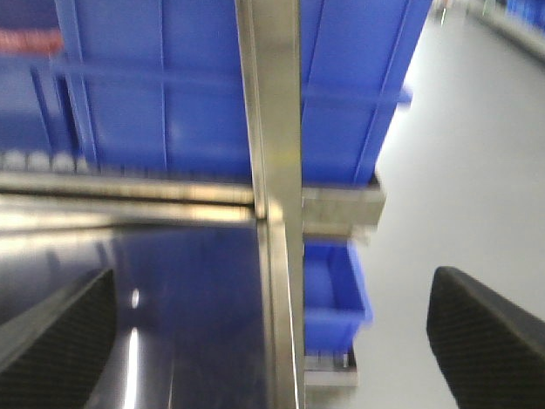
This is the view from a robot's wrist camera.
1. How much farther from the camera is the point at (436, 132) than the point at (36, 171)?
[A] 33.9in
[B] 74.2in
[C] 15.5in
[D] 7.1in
B
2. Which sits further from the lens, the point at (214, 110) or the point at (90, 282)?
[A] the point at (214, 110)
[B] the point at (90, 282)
A
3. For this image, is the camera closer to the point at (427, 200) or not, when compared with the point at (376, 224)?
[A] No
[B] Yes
A
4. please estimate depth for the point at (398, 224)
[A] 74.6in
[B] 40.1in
A
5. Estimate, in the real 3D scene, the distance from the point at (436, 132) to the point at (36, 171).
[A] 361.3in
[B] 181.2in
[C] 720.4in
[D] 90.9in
D
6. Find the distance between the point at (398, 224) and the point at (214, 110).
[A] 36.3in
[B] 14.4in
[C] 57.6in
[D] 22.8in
C
